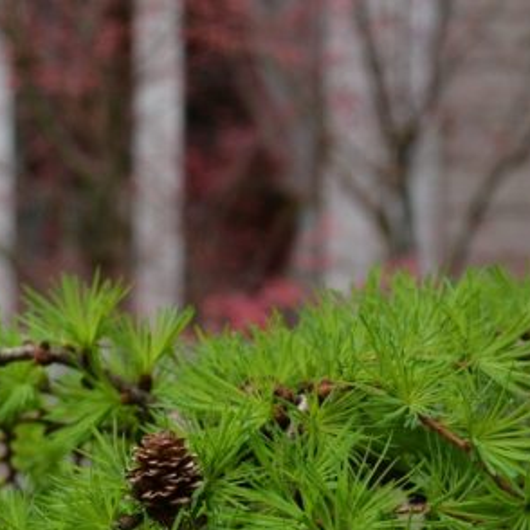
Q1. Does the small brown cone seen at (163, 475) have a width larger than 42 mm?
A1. no

